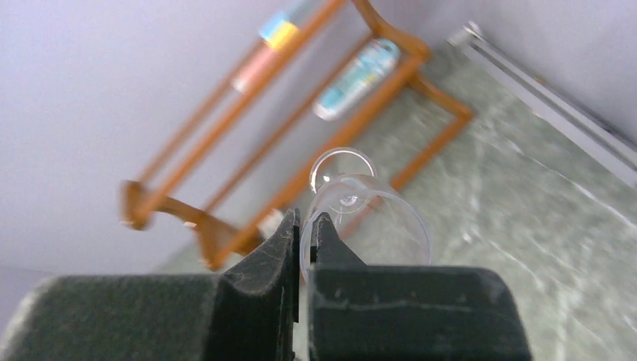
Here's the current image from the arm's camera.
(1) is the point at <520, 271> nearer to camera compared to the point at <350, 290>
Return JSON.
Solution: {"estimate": false}
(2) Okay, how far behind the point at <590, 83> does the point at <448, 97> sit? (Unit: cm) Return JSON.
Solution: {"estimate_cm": 12.2}
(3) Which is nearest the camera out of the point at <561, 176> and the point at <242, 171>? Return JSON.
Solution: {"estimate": "point at <561, 176>"}
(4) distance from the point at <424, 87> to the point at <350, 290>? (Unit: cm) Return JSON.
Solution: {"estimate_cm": 62.2}
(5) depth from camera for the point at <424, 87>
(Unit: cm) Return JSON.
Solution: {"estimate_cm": 59.9}
